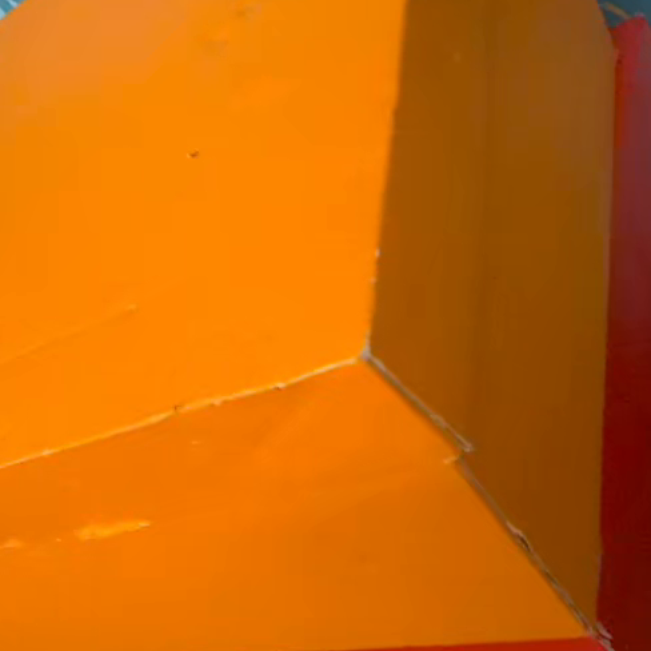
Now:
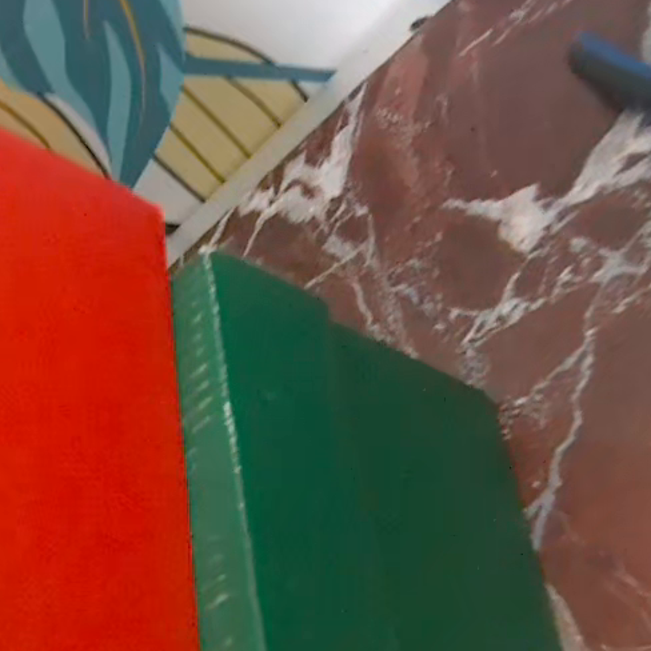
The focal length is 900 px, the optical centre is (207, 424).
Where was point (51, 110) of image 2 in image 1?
hidden
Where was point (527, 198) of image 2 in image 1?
out of view
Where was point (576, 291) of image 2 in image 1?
out of view
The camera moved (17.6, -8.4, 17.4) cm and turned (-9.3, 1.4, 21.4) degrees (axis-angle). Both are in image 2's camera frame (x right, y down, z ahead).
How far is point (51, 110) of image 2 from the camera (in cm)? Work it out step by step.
Match in image 1: hidden, so can't triangulate
Depth by eye ≈ 40.6 cm
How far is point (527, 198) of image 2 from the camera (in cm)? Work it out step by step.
Match in image 1: out of view, so can't triangulate
Depth by eye ≈ 28.5 cm
